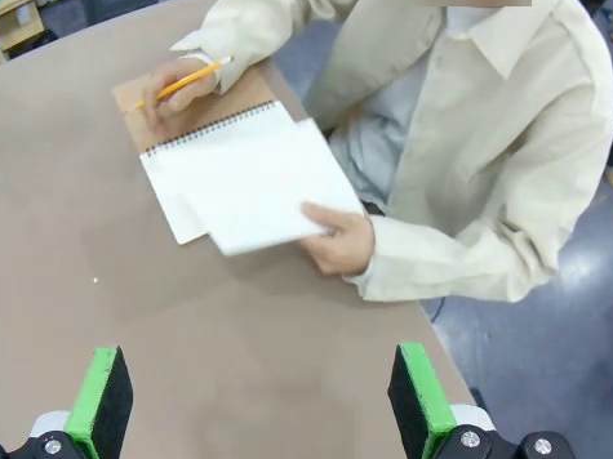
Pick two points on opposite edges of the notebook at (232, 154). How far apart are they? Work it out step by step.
True span ≈ 21.1 cm
Endpoints: (154, 189), (306, 121)
Span in pixels = √((306 − 154)² + (189 − 121)²) = 167 px
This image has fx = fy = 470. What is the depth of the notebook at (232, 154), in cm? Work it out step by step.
Distance from the camera = focal length × true span / span in pixels = 470 × 21.1 / 167 = 59.4 cm
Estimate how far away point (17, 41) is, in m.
1.56
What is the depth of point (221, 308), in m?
0.52
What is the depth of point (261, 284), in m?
0.54
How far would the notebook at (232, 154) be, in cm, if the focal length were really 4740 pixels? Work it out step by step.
Distance from the camera = focal length × true span / span in pixels = 4740 × 21.1 / 167 = 598.9 cm
